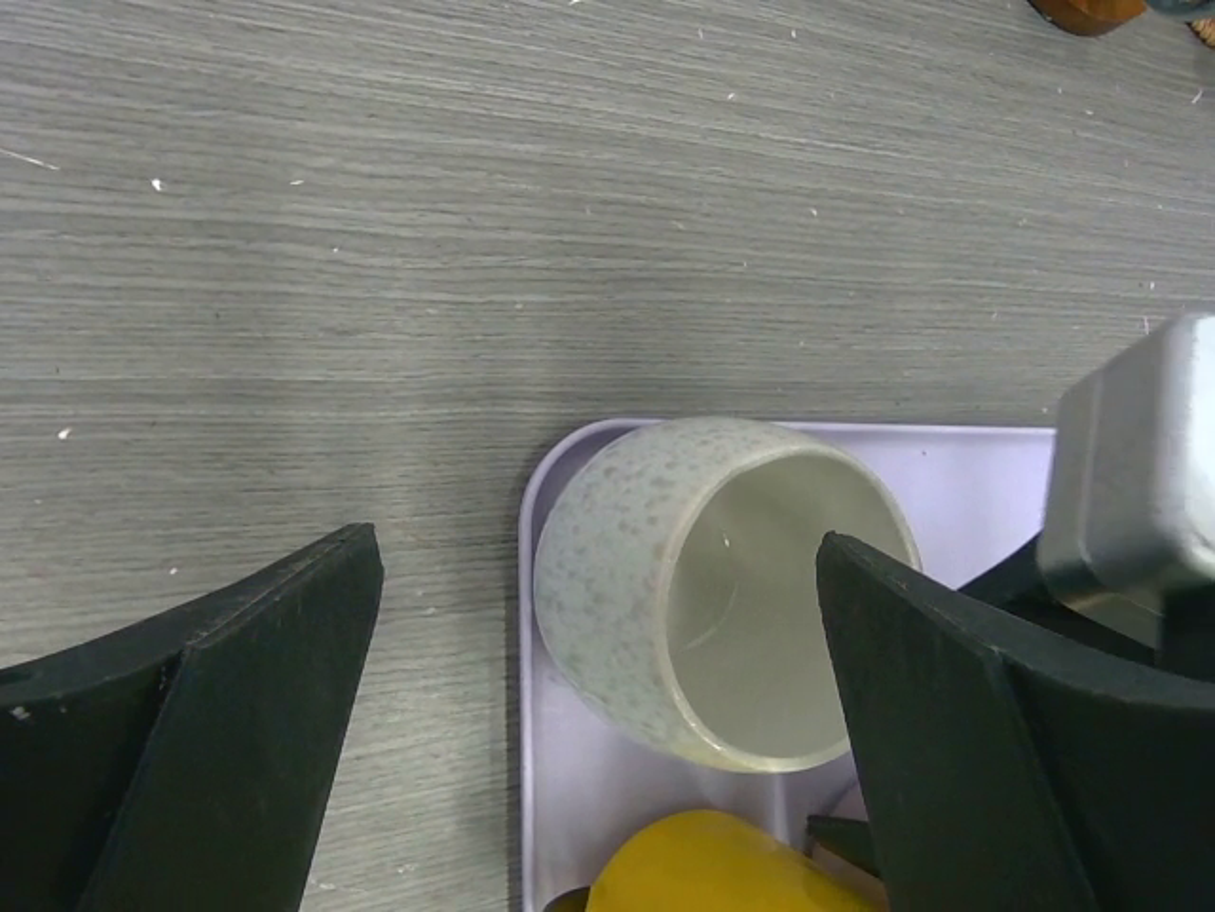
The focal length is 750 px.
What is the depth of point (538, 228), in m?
0.247
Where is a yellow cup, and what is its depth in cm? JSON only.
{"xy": [703, 859], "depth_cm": 22.2}
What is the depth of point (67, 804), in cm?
6.3
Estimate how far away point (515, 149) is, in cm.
24.5
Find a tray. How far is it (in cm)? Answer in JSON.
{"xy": [969, 485], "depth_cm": 31.5}
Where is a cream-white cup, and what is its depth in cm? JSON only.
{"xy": [714, 489], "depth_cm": 16.8}
